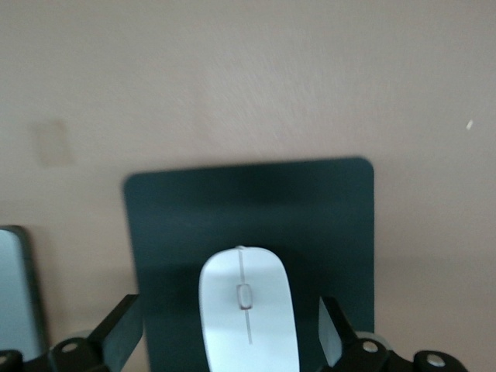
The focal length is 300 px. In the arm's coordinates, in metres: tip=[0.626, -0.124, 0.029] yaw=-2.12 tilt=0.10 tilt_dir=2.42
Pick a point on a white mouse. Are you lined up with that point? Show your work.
White mouse: at (246, 311)
Where the gripper would land: (234, 281)
Offset right in the picture ~ 0.007 m
Offset up in the picture ~ -0.018 m
Picture right, in the arm's axes = (cos(yaw), sin(yaw)) = (cos(-2.12), sin(-2.12)) = (-0.522, -0.853)
Picture up, in the arm's axes = (-sin(yaw), cos(yaw)) = (0.853, -0.522)
Move = offset right * picture right + offset up * picture up = 0.007 * (-0.522, -0.853) + (-0.018) * (0.853, -0.522) = (-0.019, 0.003) m
Target = tip + move = (0.626, -0.124) + (-0.019, 0.003) = (0.607, -0.121) m
Distance to move = sqrt((-0.019)**2 + 0.003**2) = 0.019 m
Lined up (within 0.02 m)? 0.019 < 0.02, so yes
